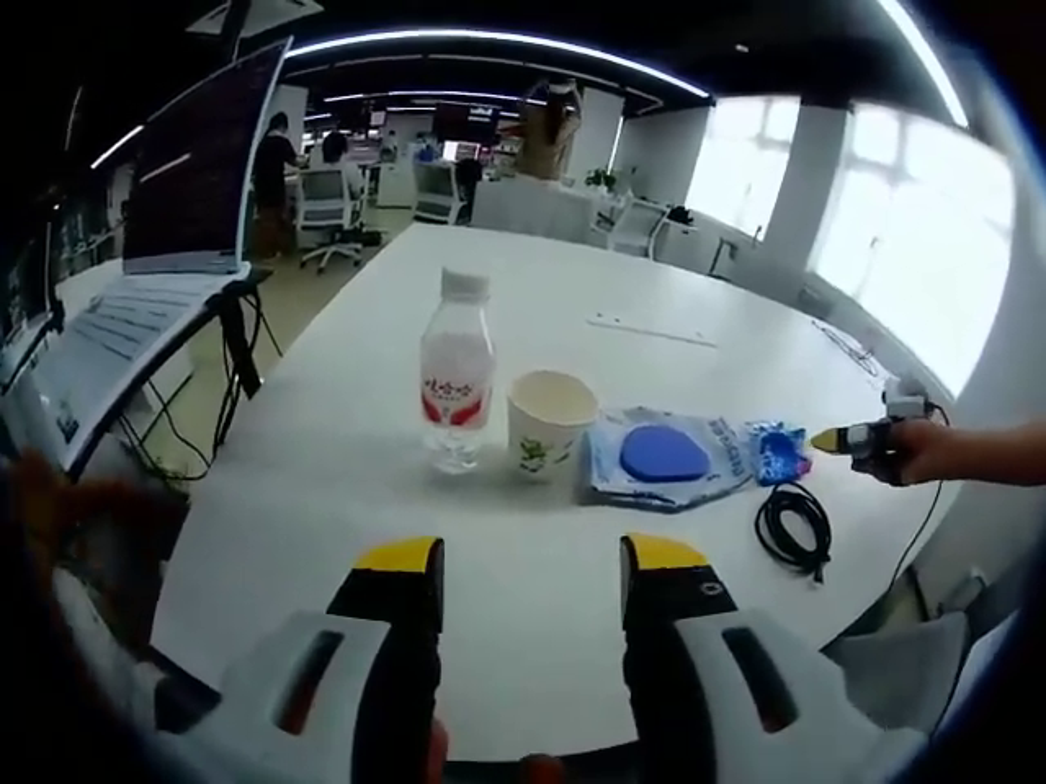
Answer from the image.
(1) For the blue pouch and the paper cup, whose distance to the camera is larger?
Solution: blue pouch
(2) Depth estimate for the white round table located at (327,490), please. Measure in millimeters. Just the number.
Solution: 246
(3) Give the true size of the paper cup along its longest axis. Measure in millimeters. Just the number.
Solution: 95
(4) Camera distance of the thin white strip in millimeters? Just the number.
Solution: 604
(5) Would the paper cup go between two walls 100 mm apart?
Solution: Yes
